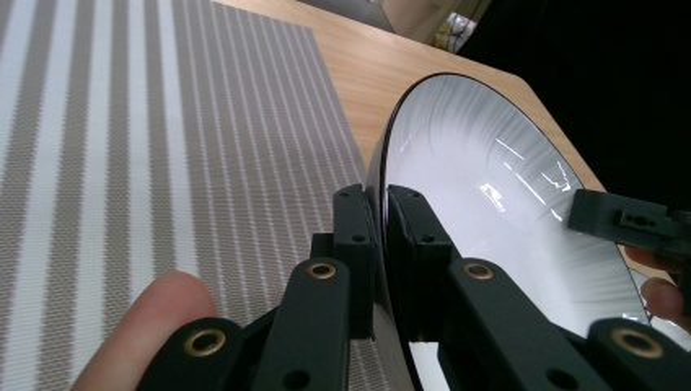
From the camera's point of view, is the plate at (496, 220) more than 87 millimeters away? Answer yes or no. Yes.
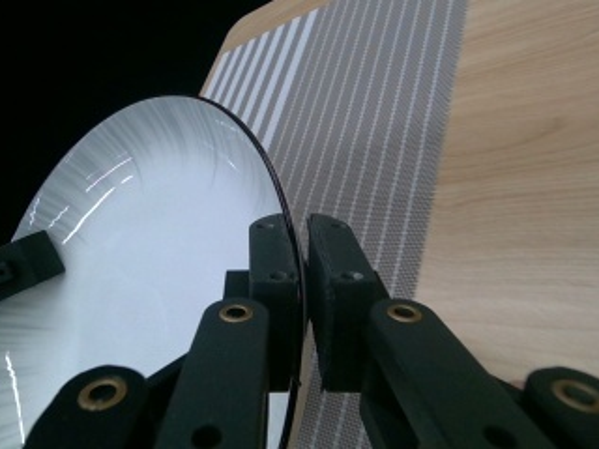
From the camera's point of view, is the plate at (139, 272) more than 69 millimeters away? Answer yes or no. Yes.
